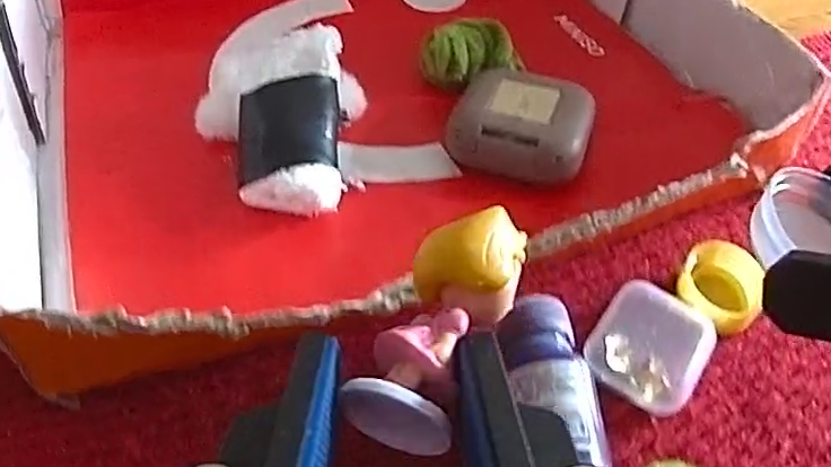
<question>At a constant speed, which of the green yarn ball or the purple bottle at column 554, row 378 would the camera reach sooner if heading straight for it?</question>
<answer>the purple bottle</answer>
<question>To slide the yellow cap at column 718, row 288 toward the green yarn ball, which way should I push it, left or right, from the camera's view?</question>
<answer>left</answer>
<question>Were the wrist camera rolled upside down about its lens axis, would the sushi-shaped plush show up to the right or left of the yellow cap at column 718, row 288?</question>
<answer>right</answer>
